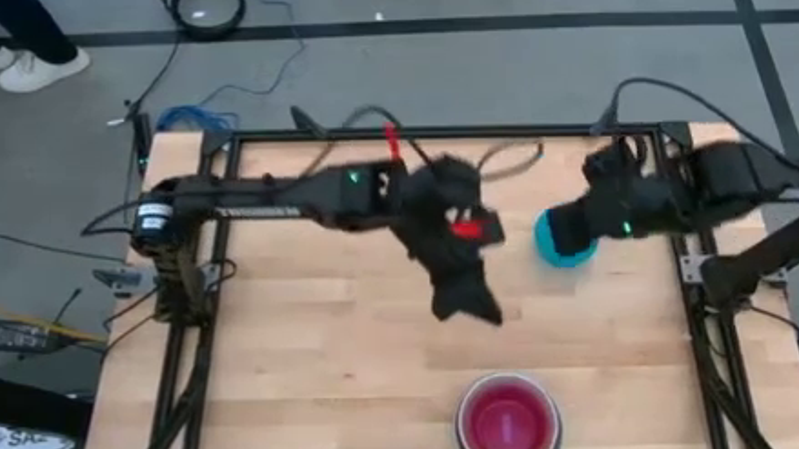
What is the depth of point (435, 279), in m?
0.70
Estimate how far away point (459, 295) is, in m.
0.63
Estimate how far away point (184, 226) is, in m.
0.66
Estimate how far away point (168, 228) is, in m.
0.66
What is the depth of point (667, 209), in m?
0.60
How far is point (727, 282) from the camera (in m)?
0.89
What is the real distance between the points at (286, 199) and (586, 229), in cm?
35.1
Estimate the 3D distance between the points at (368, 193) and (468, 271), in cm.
14.2
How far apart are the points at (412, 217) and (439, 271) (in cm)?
7.4
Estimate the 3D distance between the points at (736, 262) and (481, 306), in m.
0.44
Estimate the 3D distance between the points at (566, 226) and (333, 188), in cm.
27.2
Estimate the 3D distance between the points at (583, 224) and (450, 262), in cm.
16.5
